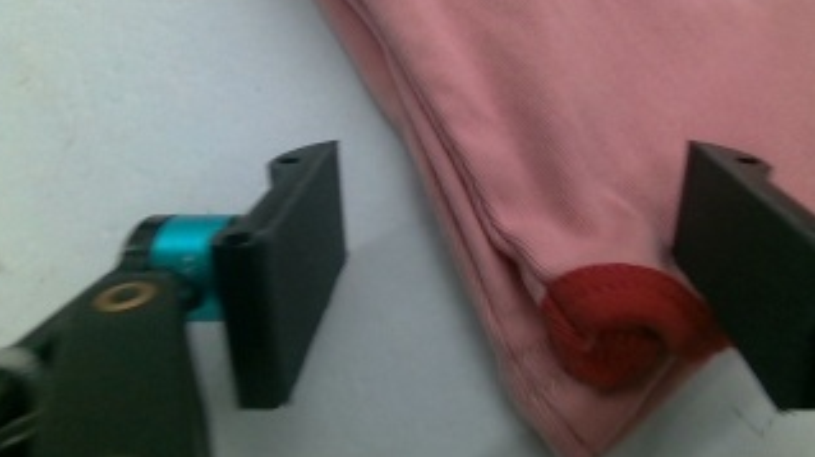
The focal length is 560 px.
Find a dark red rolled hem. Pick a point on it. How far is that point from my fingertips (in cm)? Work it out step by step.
Where the fingertips would meet: at (509, 213), depth: about 11.4 cm
Dark red rolled hem: at (616, 322), depth: about 8.0 cm
Ahead = object depth - fingertip depth = 8.0 - 11.4 = -3.4 cm
Right of the fingertips: about 1.3 cm
Down from the fingertips: about 1.4 cm
Straight-line distance = sqrt(ahead^2 + right^2 + down^2) = sqrt((-3.4)^2 + 1.3^2 + 1.4^2) = 3.9 cm
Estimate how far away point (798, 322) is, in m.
0.068
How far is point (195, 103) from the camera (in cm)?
11.9
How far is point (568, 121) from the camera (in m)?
0.102
